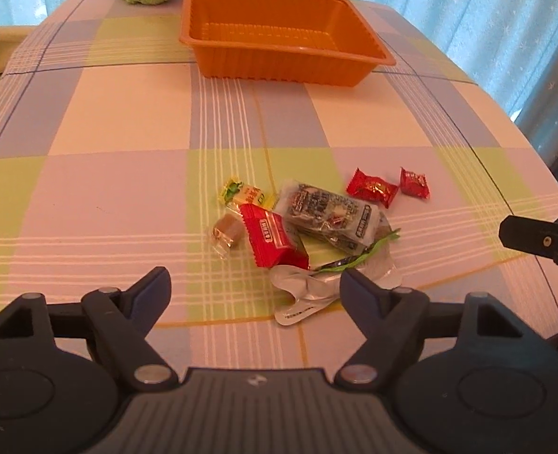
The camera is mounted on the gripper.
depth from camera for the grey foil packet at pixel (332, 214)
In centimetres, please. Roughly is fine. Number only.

28

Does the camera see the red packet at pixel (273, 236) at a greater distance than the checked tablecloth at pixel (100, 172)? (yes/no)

no

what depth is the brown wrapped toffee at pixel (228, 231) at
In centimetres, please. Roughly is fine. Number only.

27

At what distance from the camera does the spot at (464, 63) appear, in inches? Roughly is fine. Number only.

37

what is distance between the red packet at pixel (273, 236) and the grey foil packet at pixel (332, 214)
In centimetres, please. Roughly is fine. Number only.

6

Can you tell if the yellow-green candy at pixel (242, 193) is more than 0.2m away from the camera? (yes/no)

yes

